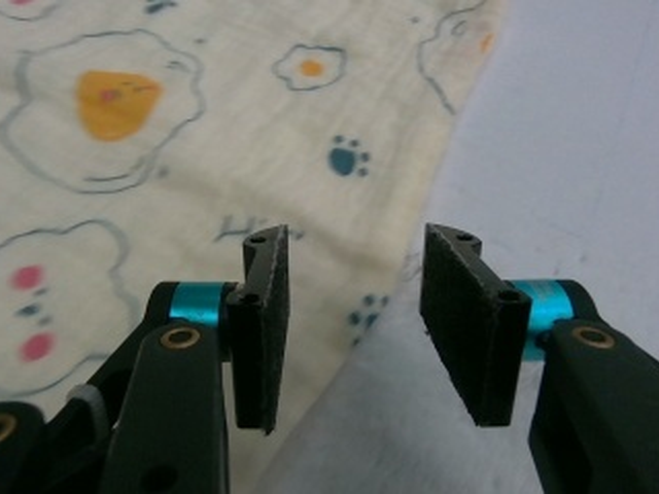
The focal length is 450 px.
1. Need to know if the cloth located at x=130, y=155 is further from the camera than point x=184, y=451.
Yes.
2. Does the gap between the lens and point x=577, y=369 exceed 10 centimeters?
No.
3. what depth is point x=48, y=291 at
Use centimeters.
12.4 centimeters.
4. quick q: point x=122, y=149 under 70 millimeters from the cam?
No.
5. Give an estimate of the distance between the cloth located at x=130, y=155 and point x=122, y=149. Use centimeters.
0.4 centimeters.
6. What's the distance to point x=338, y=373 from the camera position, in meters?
0.116 meters.
